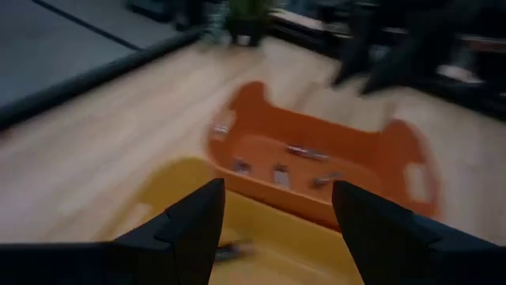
[request] If the orange tray at pixel (373, 157) stays perfectly still, does the gripper have to move to the right to line up with it? (Y/N)
[reply] Y
[request] Is rightward gripper motion going to take it toward the yellow tray at pixel (301, 256)? (Y/N)
[reply] Y
[request] Assuming the orange tray at pixel (373, 157) stays put, should the yellow tray at pixel (301, 256) be carried down or up in the picture to reach it?
[reply] up
